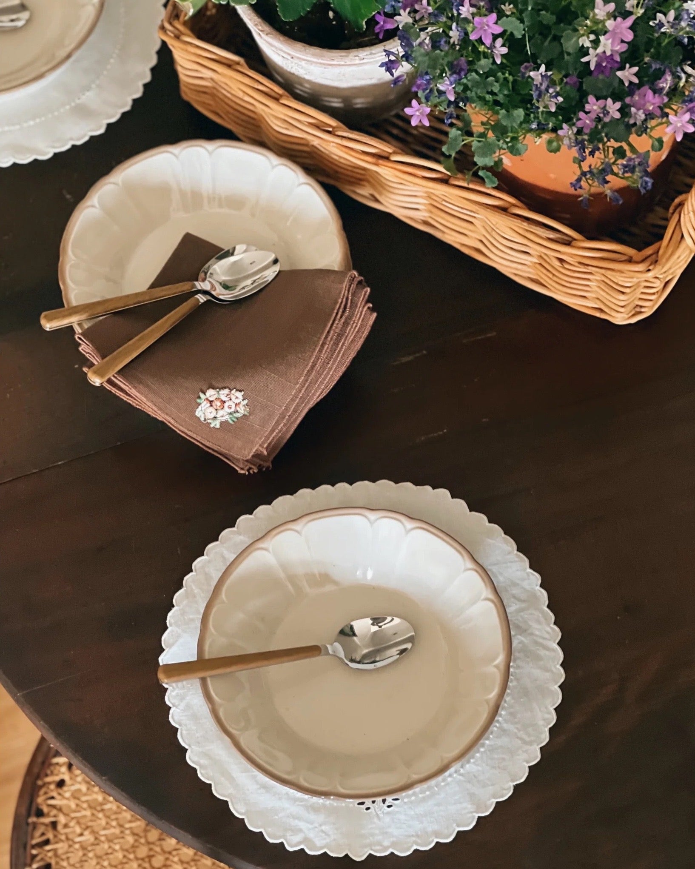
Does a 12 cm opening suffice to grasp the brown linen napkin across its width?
No
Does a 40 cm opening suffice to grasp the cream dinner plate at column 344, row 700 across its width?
Yes
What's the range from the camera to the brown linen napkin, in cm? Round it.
Roughly 99 cm.
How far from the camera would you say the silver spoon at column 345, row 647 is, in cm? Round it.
The camera is 96 cm from the silver spoon at column 345, row 647.
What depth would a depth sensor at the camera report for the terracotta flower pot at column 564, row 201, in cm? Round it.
It's roughly 101 cm from the lens.
